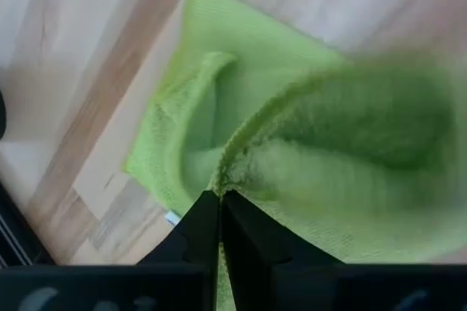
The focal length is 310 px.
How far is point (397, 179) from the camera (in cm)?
14.4
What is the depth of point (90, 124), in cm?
25.7
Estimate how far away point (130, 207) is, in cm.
25.3
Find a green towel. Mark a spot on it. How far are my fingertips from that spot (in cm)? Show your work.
Where the fingertips would meet: at (217, 204), depth ≈ 11.0 cm
Green towel: at (285, 123), depth ≈ 15.3 cm
Forward = object depth - fingertip depth = 15.3 - 11.0 = 4.3 cm
Right of the fingertips ≈ 3.7 cm
Down from the fingertips ≈ -3.2 cm
Distance = sqrt(forward^2 + right^2 + down^2) = sqrt(4.3^2 + 3.7^2 + (-3.2)^2) = 6.5 cm
